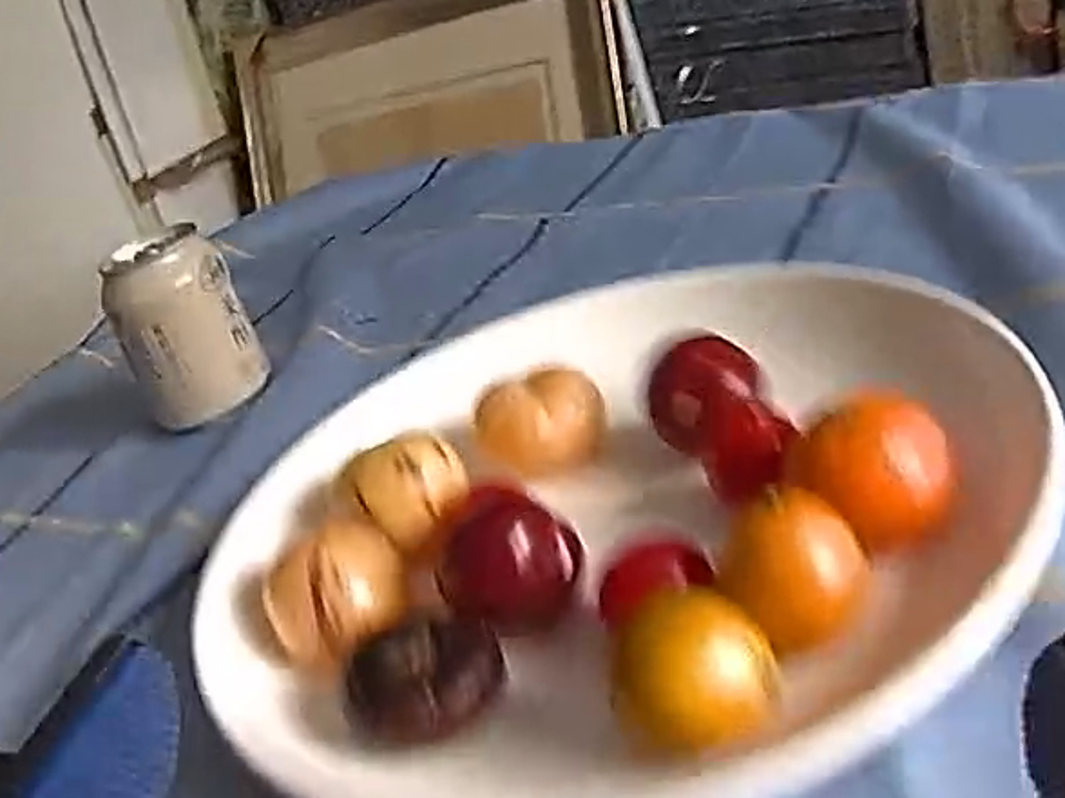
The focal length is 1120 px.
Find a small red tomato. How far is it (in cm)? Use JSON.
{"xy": [660, 563], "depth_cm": 27.7}
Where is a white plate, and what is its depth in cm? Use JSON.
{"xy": [547, 777], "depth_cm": 25.5}
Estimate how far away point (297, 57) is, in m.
1.609
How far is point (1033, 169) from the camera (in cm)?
52.0
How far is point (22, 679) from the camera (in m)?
0.366
